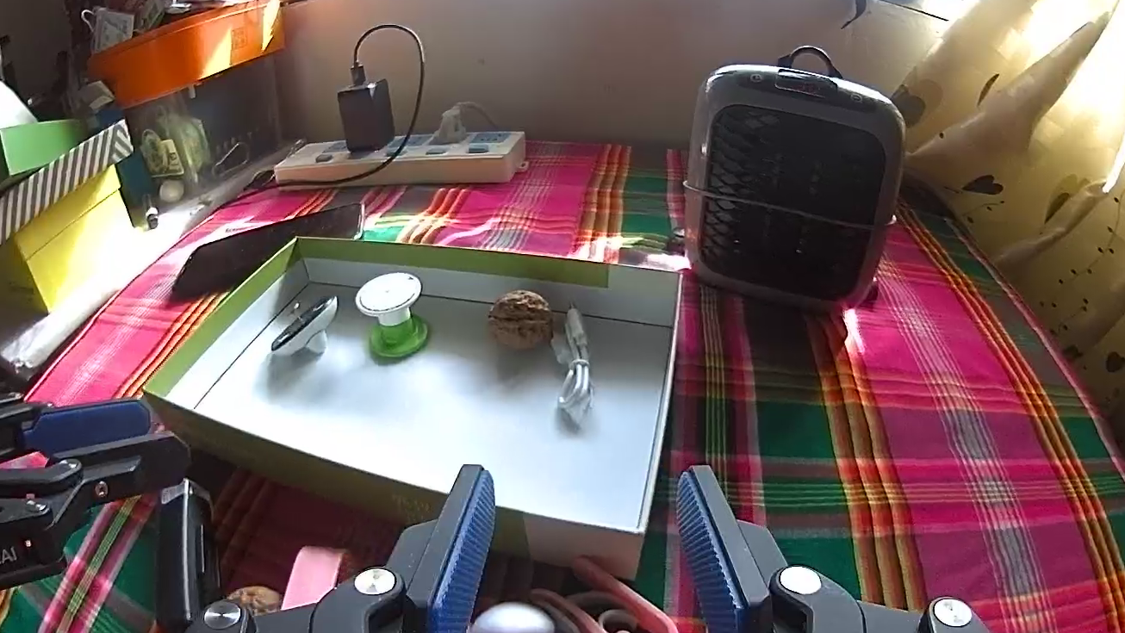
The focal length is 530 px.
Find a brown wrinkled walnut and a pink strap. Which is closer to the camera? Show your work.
Brown wrinkled walnut: pixel (520, 318), depth ~ 25.4 cm
Pink strap: pixel (654, 621), depth ~ 14.9 cm
Depths: 14.9 < 25.4
Answer: pink strap
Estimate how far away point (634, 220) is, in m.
0.39
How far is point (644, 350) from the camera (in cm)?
26.7
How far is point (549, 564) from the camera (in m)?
0.18
